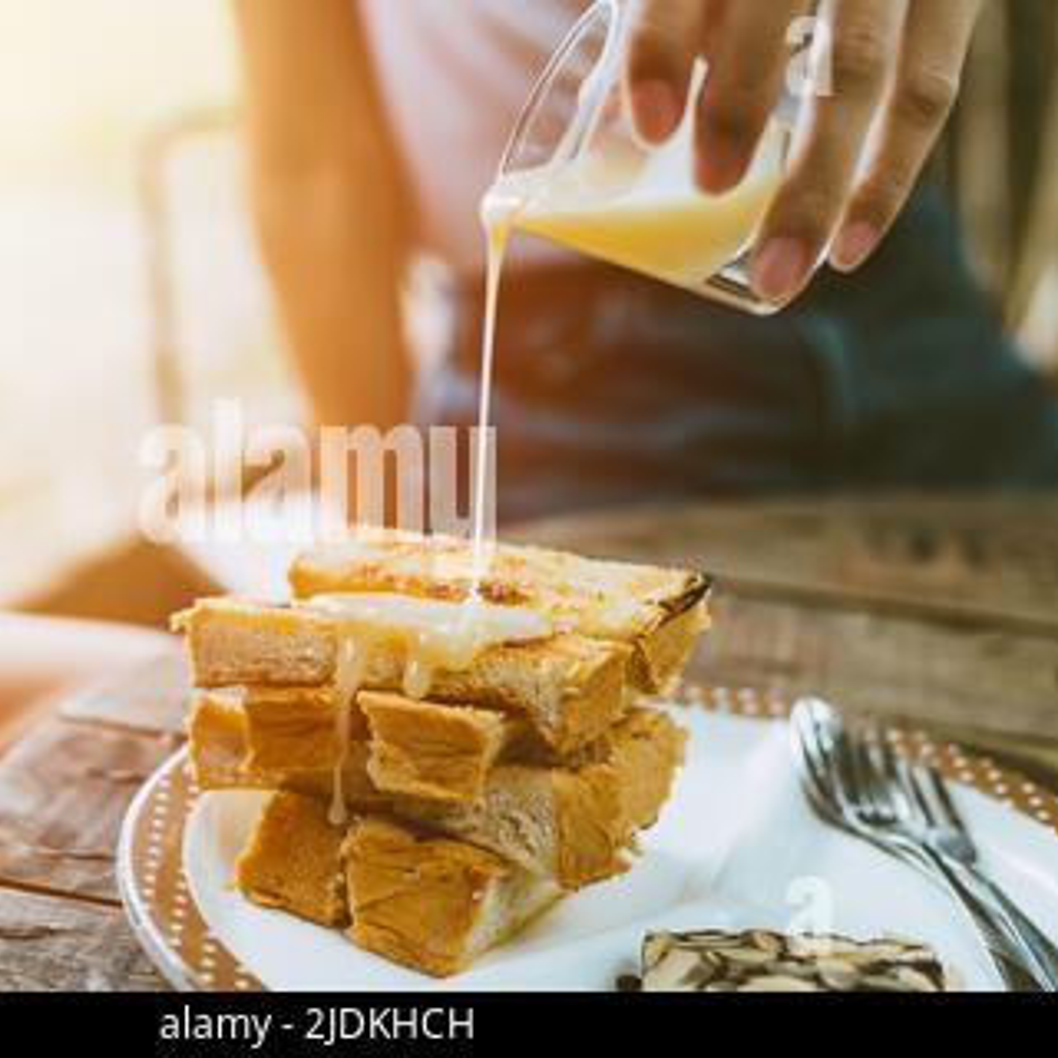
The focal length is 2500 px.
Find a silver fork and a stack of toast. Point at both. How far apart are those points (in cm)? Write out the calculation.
Silver fork: pixel (884, 831), depth ≈ 59.5 cm
Stack of toast: pixel (438, 732), depth ≈ 55.3 cm
Difference across the image ≈ 11.2 cm
Depth difference = 59.5 - 55.3 = 4.2 cm
Total distance = sqrt(difference across the image^2 + depth difference^2) = sqrt(11.2^2 + 4.2^2) = 12.0 cm
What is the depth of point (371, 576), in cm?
61.1
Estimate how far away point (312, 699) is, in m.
0.571
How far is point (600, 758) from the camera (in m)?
0.580
